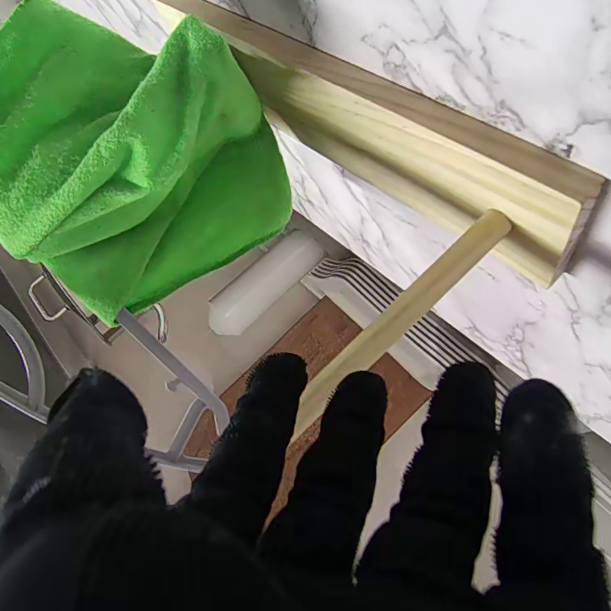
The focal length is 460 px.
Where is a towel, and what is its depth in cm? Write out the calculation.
Location: (106, 153)
Edges: (13, 256), (227, 40)
Size in the image = sqrt((227 - 13)^2 + (256 - 40)^2) = 304 px
Physical size ≈ 17.1 cm
Depth = focal length * physical size / size in the image = 460 * 17.1 / 304 = 25.9 cm
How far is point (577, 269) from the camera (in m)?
0.241
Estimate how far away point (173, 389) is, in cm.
53.2
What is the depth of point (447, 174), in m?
0.236
